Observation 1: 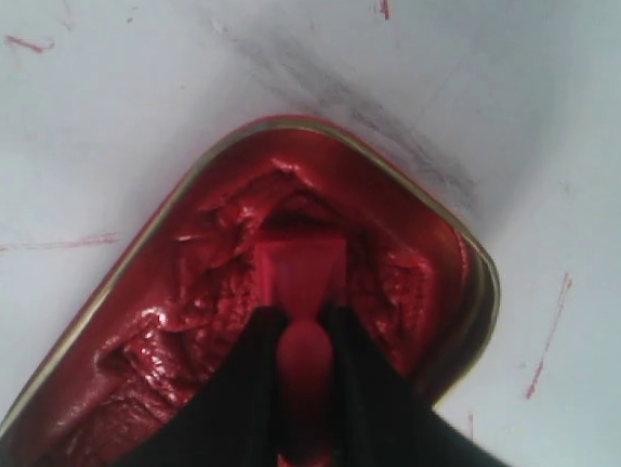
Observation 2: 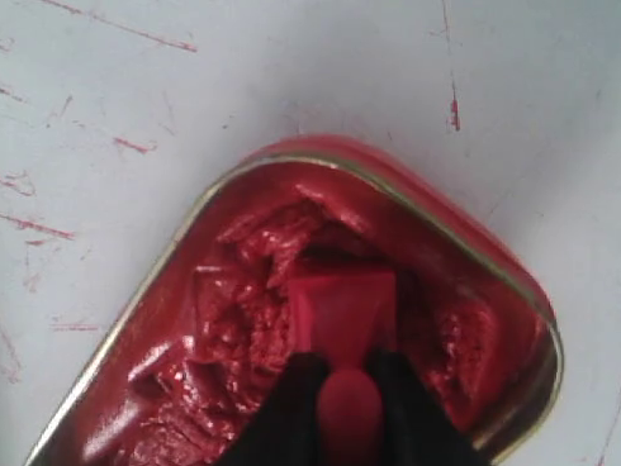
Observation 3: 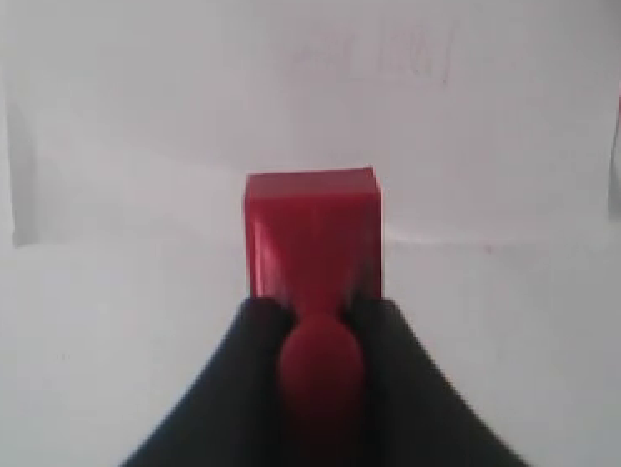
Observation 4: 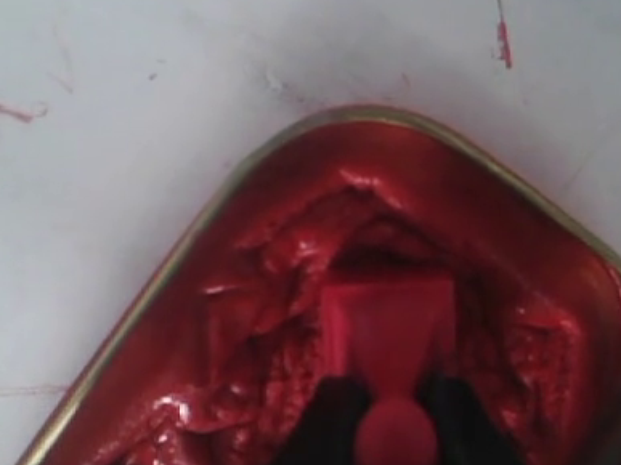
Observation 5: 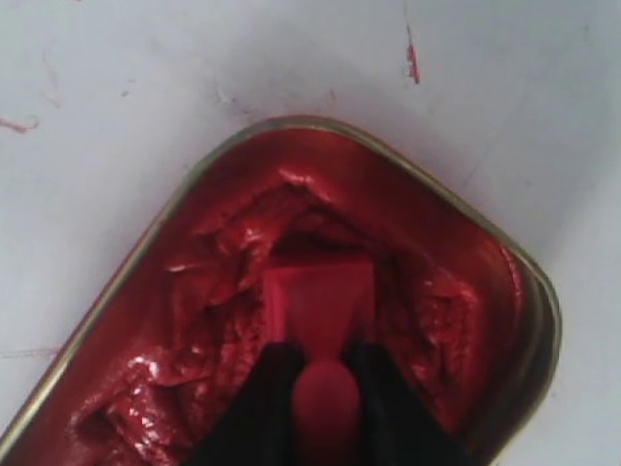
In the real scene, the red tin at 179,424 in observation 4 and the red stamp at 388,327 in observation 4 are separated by 0.043 meters, point to point.
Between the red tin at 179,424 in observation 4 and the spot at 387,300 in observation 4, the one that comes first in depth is the spot at 387,300 in observation 4.
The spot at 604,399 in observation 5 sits 0.156 meters from the camera.
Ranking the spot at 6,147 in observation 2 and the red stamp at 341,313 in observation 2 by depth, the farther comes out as the spot at 6,147 in observation 2.
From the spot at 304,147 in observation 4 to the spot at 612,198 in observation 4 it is 0.055 meters.
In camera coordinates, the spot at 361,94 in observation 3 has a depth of 0.188 meters.
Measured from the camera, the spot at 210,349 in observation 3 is 0.205 meters away.
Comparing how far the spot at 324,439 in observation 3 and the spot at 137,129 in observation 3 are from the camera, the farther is the spot at 137,129 in observation 3.
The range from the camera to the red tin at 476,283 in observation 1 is 0.143 meters.
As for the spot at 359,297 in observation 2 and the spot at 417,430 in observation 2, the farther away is the spot at 359,297 in observation 2.
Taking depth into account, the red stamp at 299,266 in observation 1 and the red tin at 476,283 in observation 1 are 0.058 meters apart.
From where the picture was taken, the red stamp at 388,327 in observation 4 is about 0.110 meters away.
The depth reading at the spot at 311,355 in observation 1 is 0.095 meters.
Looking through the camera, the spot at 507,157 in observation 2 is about 0.166 meters away.
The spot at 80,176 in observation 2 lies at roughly 0.164 meters from the camera.
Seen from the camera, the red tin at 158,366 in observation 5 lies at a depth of 0.132 meters.
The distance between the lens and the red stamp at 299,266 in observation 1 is 0.107 meters.
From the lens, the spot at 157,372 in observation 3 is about 0.206 meters away.
